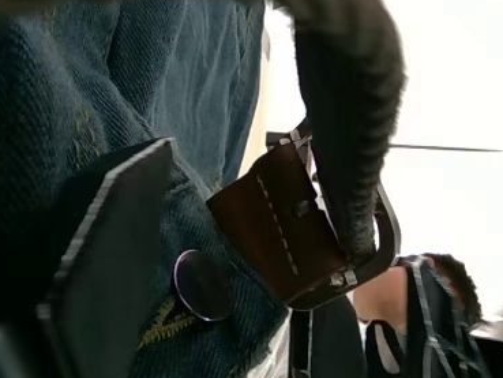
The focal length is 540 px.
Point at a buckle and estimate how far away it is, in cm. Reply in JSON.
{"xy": [267, 213], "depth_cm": 13.6}
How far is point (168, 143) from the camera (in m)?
0.10
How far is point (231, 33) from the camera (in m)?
0.32
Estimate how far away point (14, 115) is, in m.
0.09
